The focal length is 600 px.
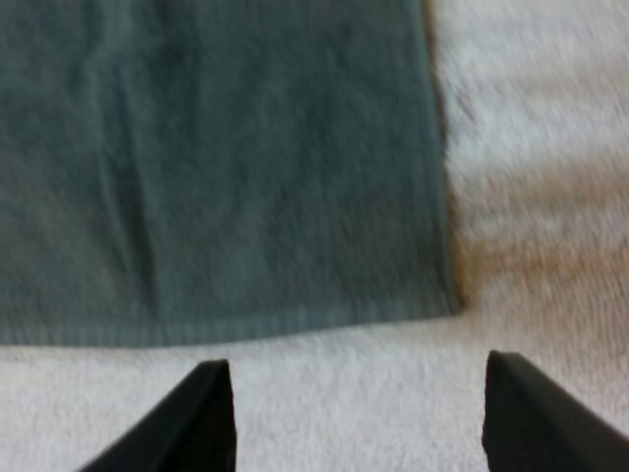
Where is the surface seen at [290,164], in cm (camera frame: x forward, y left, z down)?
(26.3, 1.4, -3.5)

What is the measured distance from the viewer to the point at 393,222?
24.9 cm

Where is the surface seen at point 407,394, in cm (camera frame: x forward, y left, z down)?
(25.5, -3.6, 6.4)

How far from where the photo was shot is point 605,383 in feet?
0.742

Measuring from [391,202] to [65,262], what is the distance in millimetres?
179

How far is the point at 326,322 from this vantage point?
0.265 meters

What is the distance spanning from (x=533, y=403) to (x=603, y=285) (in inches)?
5.84

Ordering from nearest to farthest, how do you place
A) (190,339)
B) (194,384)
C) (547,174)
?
(194,384) → (547,174) → (190,339)

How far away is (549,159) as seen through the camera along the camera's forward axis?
0.738ft

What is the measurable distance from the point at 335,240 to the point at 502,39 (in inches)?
4.05

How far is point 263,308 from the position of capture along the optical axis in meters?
0.276

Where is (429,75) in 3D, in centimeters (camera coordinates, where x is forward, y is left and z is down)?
(23.8, -4.3, -6.7)

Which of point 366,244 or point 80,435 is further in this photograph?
point 80,435

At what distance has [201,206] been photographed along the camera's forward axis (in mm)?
282

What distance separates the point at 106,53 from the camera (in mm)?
292

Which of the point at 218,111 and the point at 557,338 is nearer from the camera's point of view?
the point at 557,338

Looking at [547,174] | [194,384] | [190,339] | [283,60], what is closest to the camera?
[194,384]

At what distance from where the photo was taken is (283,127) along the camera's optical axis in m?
0.262

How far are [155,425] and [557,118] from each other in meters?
0.190

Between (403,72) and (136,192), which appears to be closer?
(403,72)

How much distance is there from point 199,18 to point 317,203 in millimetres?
98

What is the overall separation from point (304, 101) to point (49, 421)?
0.742 ft

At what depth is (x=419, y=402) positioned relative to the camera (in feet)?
0.832
